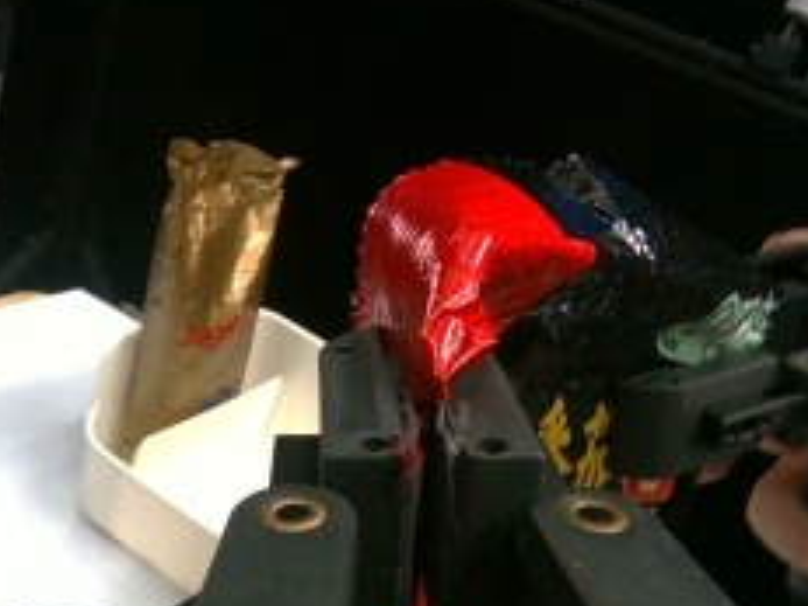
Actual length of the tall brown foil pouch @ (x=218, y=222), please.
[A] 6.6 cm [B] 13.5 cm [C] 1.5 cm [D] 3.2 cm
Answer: [B] 13.5 cm
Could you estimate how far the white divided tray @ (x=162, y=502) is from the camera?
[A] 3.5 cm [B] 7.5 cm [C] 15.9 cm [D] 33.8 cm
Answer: [D] 33.8 cm
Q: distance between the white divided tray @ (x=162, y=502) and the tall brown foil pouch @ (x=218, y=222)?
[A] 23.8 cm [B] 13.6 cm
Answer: [B] 13.6 cm
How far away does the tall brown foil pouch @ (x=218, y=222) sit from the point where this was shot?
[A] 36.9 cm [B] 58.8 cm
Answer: [A] 36.9 cm
